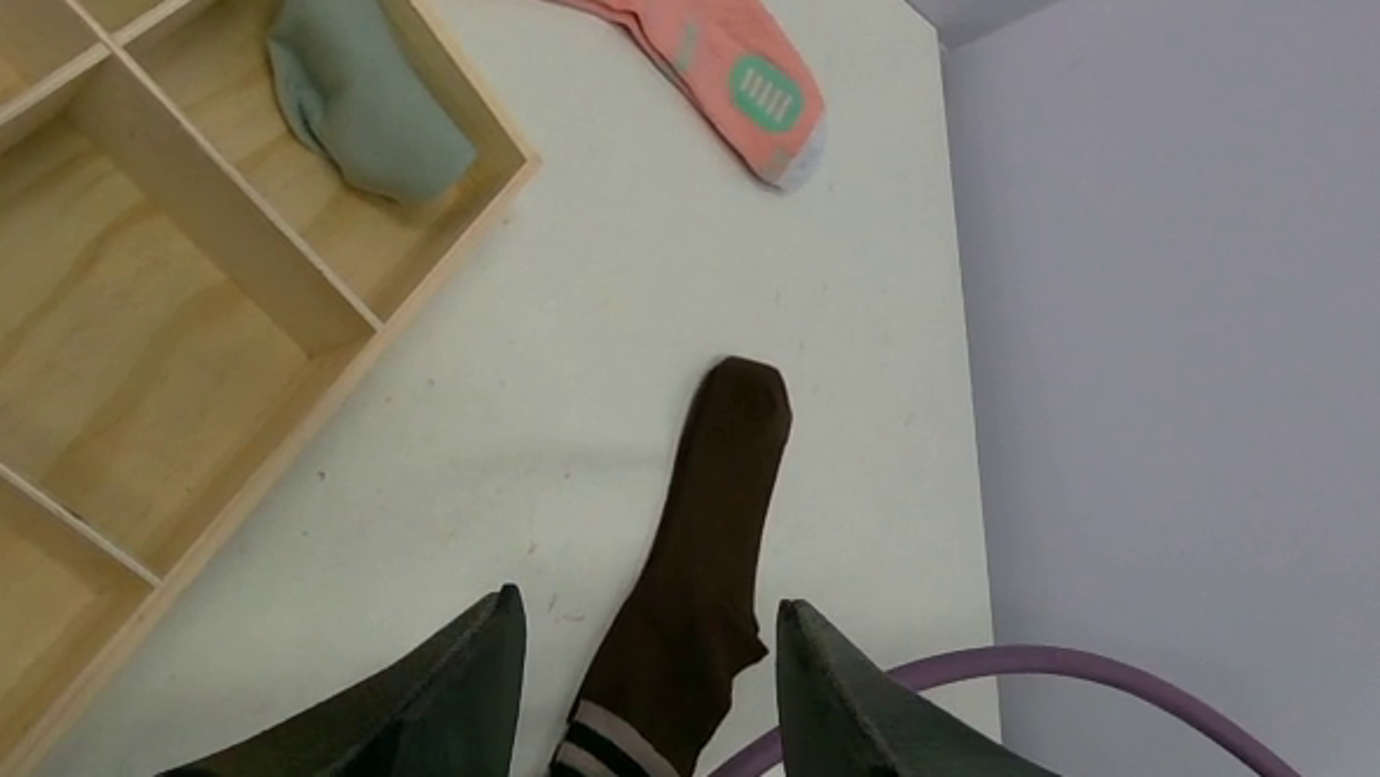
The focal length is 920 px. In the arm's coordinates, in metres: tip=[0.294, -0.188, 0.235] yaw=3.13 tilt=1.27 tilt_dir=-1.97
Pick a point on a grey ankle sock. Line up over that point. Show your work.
Grey ankle sock: pixel (356, 104)
Spot straight below the gripper: (135, 647)
Gap right in the picture: about 0.034 m
Gap up in the picture: about 0.194 m
Picture right, in the arm's axes = (cos(yaw), sin(yaw)) = (cos(3.13), sin(3.13)) = (-1.000, 0.012)
Picture up, in the arm's axes = (-sin(yaw), cos(yaw)) = (-0.012, -1.000)
Move = gap right * picture right + gap up * picture up = 0.034 * (-1.000, 0.012) + 0.194 * (-0.012, -1.000) = (-0.036, -0.194) m
New position = tip + move = (0.294, -0.188) + (-0.036, -0.194) = (0.258, -0.382) m
Length of the move = sqrt((-0.036)^2 + (-0.194)^2) = 0.197 m
Lined up before the move (within 0.02 m)? 0.197 >= 0.02, so no
